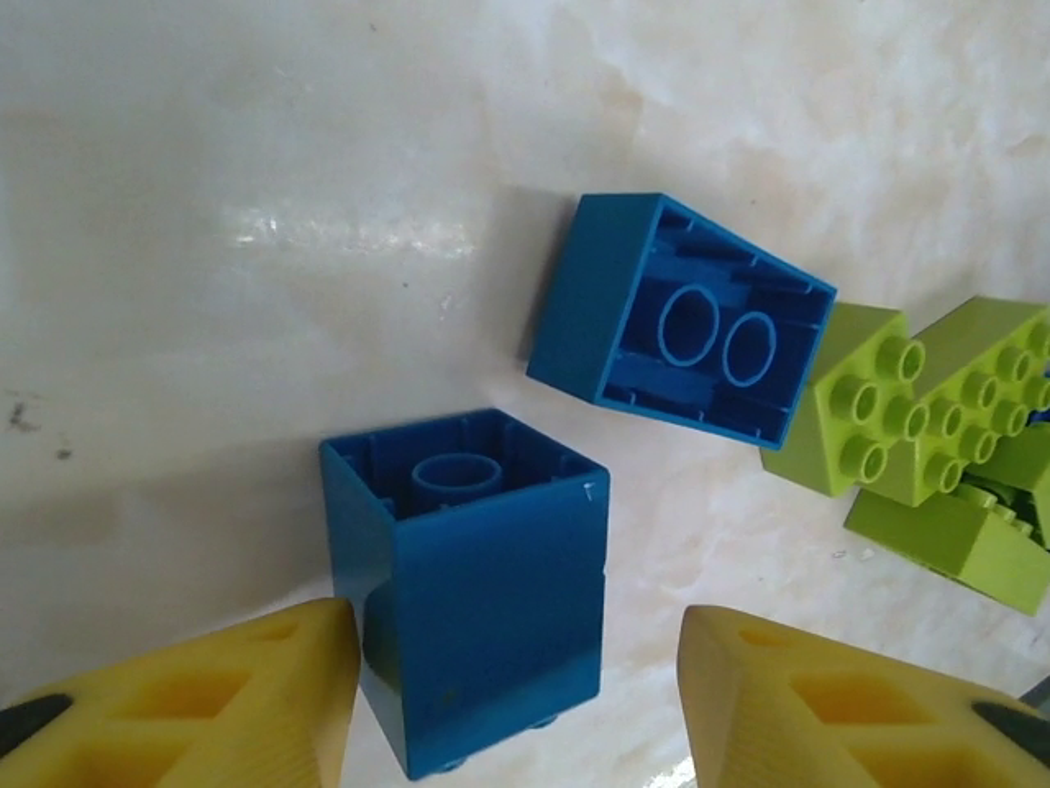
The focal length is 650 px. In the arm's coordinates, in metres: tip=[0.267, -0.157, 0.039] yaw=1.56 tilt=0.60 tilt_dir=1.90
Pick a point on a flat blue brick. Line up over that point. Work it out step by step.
Flat blue brick: at (681, 320)
Going straight down, the gripper lands at: (519, 635)
Gap right in the picture: about 0.036 m
Gap up in the picture: about 0.042 m
Picture right, in the arm's axes = (cos(yaw), sin(yaw)) = (cos(1.56), sin(1.56)) = (0.011, 1.000)
Picture up, in the arm's axes = (-sin(yaw), cos(yaw)) = (-1.000, 0.011)
Move = gap right * picture right + gap up * picture up = 0.036 * (0.011, 1.000) + 0.042 * (-1.000, 0.011) = (-0.042, 0.036) m
New position = tip + move = (0.267, -0.157) + (-0.042, 0.036) = (0.225, -0.121) m
Length of the move = sqrt((-0.042)^2 + 0.036^2) = 0.055 m
Lined up before the move (within 0.02 m)? 0.055 >= 0.02, so no
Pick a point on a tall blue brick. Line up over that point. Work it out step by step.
Tall blue brick: at (478, 593)
Going straight down, the gripper lands at: (519, 635)
Gap right in the picture: about -0.010 m
Gap up in the picture: about 0.014 m
Picture right, in the arm's axes = (cos(yaw), sin(yaw)) = (cos(1.56), sin(1.56)) = (0.011, 1.000)
Picture up, in the arm's axes = (-sin(yaw), cos(yaw)) = (-1.000, 0.011)
Move = gap right * picture right + gap up * picture up = -0.010 * (0.011, 1.000) + 0.014 * (-1.000, 0.011) = (-0.014, -0.010) m
New position = tip + move = (0.267, -0.157) + (-0.014, -0.010) = (0.253, -0.167) m
Length of the move = sqrt((-0.014)^2 + (-0.010)^2) = 0.017 m
Lined up before the move (within 0.02 m)? 0.017 < 0.02, so yes
